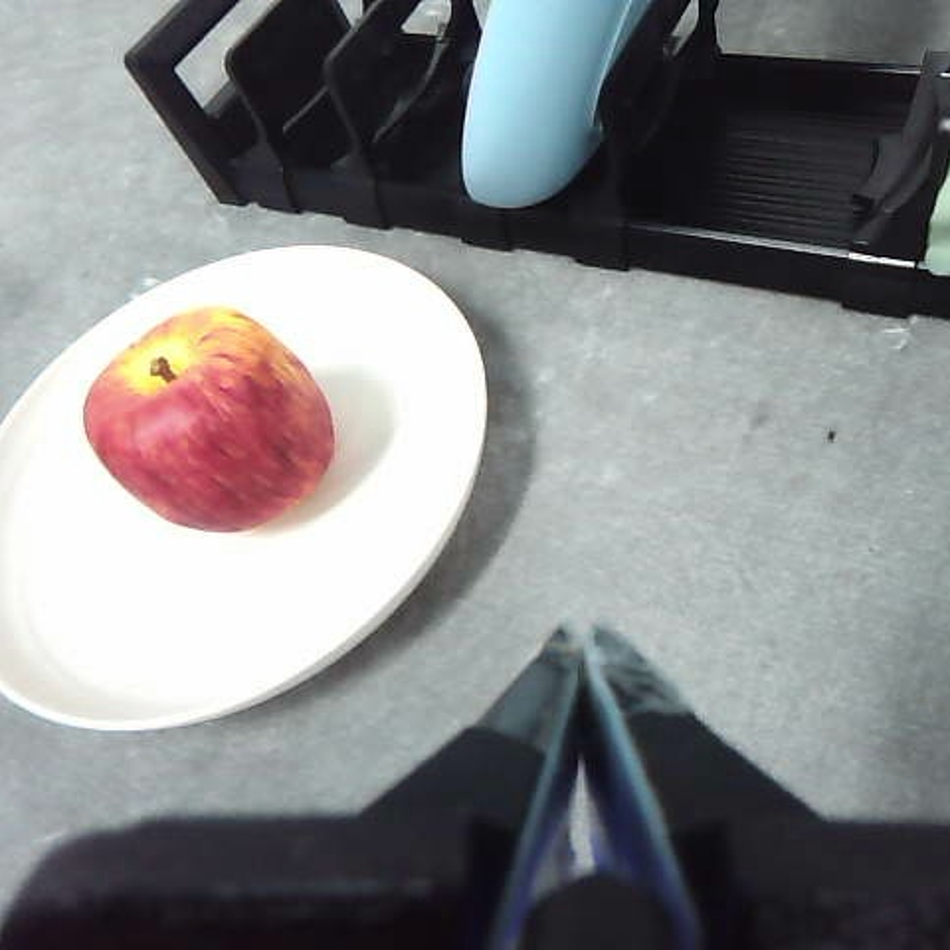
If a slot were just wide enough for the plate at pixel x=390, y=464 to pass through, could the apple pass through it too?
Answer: yes
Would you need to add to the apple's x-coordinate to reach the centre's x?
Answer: yes
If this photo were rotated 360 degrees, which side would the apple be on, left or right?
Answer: left
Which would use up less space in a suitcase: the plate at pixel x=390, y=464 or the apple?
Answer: the apple
